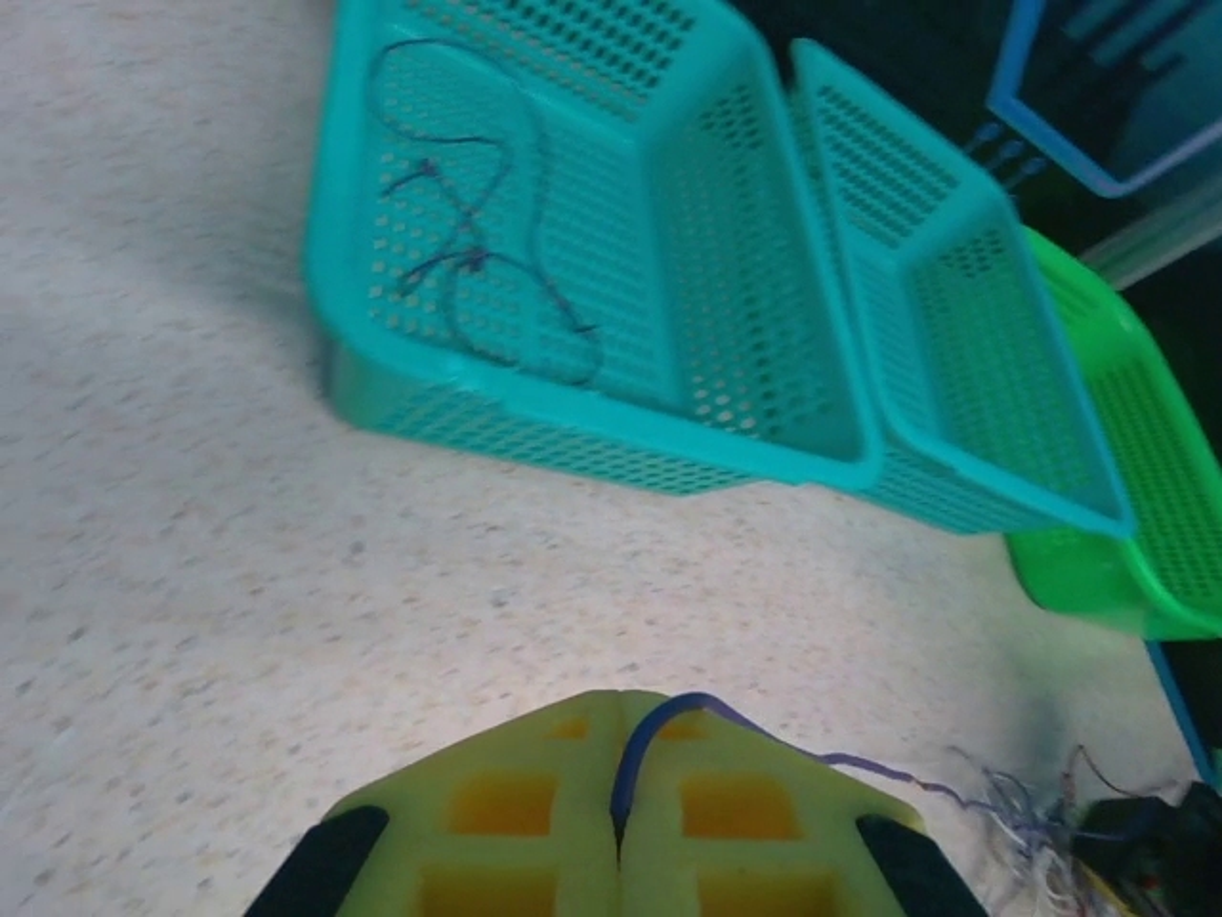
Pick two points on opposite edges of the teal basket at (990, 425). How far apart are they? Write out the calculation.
Real size ≈ 36.8 cm
Edge pixels: (829, 53), (1011, 530)
Size in pixels = √((1011 - 829)² + (530 - 53)²) = 511 px
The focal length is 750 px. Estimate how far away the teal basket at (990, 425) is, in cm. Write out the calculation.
Distance = focal length · real size / size in pixels = 750 · 36.8 / 511 = 54.0 cm
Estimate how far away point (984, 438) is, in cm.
57.4
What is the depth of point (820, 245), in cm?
40.2
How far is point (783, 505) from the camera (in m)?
0.459
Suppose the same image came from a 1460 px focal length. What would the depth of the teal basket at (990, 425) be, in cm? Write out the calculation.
Distance = focal length · real size / size in pixels = 1460 · 36.8 / 511 = 105.1 cm
